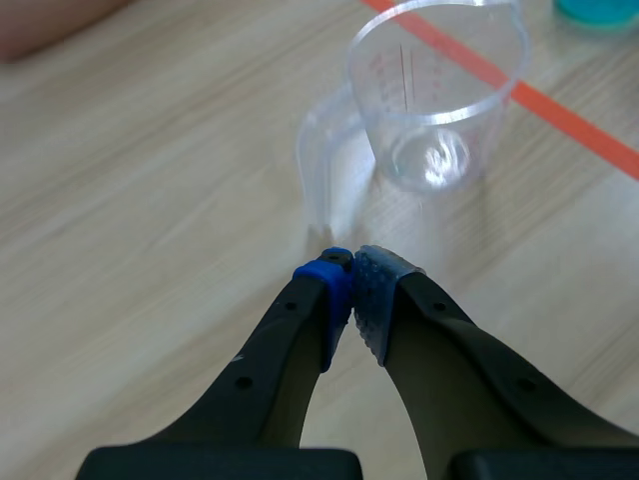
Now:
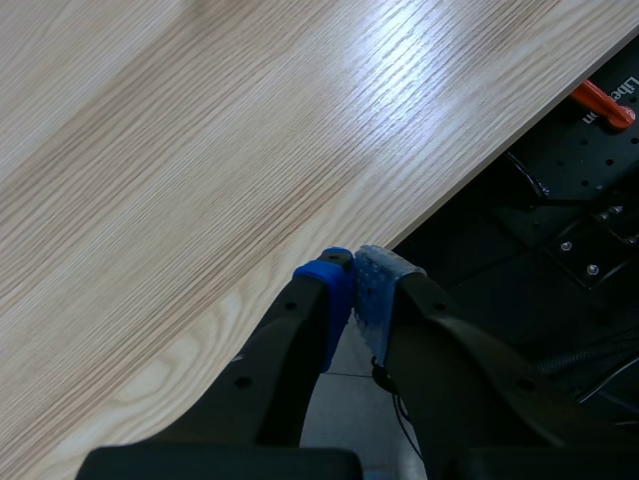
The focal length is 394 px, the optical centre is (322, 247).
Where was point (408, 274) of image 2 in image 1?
on the gripper
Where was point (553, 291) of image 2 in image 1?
out of view
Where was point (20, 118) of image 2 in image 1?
[101, 342]
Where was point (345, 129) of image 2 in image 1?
hidden
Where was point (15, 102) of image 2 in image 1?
[98, 322]
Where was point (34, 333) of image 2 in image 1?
out of view
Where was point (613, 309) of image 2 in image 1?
out of view
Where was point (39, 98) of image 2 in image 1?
[127, 322]
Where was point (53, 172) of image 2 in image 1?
[135, 416]
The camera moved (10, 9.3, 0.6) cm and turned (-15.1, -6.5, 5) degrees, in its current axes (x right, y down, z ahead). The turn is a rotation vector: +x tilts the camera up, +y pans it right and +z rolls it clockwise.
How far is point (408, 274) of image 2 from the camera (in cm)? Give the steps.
Match in image 1: it moves with the camera, so can't triangulate
Estimated depth ~ 10.0 cm
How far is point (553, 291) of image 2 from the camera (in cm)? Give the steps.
Match in image 1: out of view, so can't triangulate
Estimated depth ~ 36.7 cm
